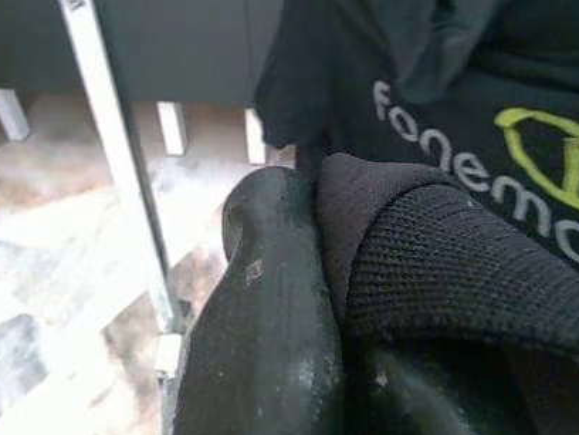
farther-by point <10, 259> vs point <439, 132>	78.2 centimetres
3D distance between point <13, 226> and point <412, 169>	123.9 centimetres
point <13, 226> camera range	117.3 centimetres
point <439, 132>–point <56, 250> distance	97.1 centimetres
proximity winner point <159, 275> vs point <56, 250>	point <159, 275>
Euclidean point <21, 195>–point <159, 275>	87.8 centimetres
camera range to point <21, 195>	123.8 centimetres
